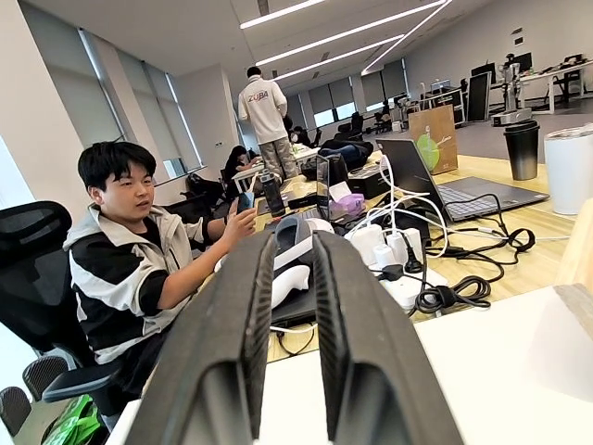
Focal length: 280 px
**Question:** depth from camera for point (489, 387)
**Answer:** Estimated at 12.5in.

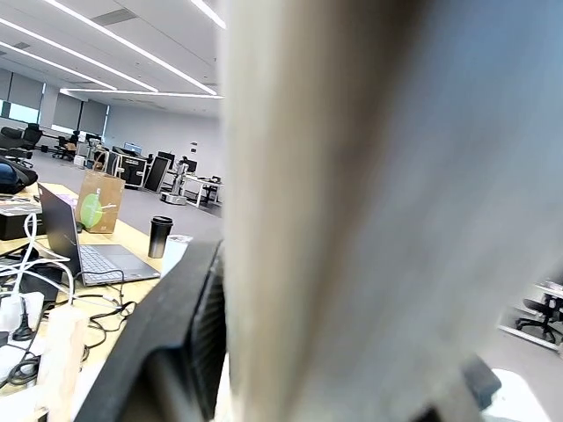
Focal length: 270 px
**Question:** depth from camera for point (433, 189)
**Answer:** Estimated at 1.9in.

